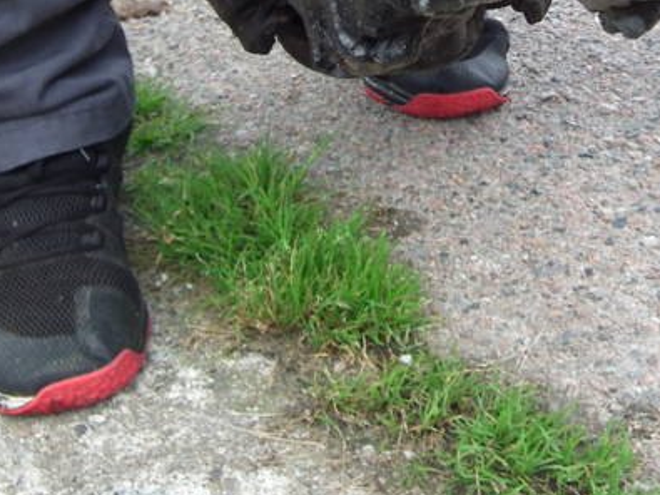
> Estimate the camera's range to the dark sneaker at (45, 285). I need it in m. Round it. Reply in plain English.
Depth: 1.3 m.
